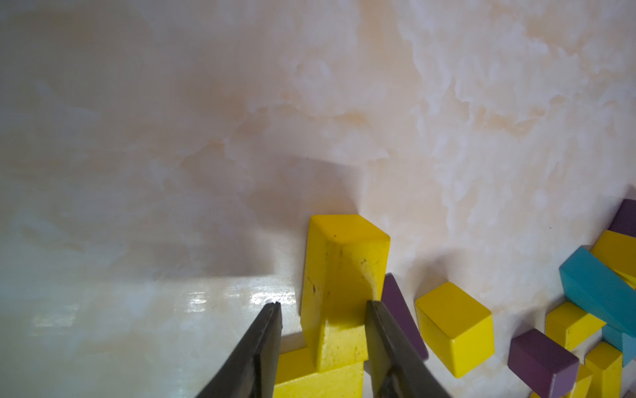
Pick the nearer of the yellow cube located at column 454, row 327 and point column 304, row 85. point column 304, row 85
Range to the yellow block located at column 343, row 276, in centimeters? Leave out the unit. 9.0
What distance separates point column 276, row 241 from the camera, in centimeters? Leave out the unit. 10.7
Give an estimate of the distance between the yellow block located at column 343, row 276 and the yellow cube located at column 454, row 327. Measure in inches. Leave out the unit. 3.2
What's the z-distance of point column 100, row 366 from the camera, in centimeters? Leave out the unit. 9.6
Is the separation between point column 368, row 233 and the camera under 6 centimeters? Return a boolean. false
